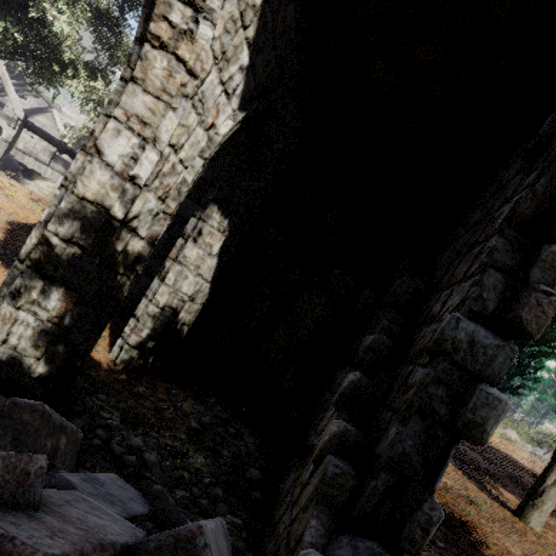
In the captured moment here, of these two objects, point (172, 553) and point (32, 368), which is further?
point (32, 368)

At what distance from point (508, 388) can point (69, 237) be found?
29583mm

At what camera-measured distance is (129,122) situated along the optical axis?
375 centimetres

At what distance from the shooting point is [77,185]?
12.0 feet

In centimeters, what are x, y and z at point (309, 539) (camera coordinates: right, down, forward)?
(19, 158, 257)

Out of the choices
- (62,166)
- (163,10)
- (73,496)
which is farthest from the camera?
(62,166)

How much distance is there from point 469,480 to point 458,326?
8.75 m

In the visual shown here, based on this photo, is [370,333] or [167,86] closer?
[167,86]

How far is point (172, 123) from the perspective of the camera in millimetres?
3954

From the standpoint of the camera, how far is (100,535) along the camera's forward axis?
1.86 m

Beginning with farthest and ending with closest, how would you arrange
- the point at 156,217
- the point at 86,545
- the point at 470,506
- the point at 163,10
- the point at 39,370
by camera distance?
the point at 470,506 > the point at 156,217 > the point at 39,370 > the point at 163,10 > the point at 86,545

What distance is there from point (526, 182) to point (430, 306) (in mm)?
1338

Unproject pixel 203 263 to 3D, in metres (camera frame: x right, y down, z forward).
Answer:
(-1.09, -0.17, 6.70)

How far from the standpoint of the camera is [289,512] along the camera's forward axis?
3502mm

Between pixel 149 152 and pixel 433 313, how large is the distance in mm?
2866

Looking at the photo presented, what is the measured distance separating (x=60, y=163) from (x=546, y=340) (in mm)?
29436

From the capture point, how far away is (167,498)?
3165 mm

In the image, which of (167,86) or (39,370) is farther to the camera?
(39,370)

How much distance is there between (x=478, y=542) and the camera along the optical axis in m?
6.66

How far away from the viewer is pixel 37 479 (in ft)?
5.78

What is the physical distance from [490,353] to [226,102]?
11.3 ft

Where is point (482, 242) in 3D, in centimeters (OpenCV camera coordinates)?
(179, -28, 419)

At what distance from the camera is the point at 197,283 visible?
6.77 meters
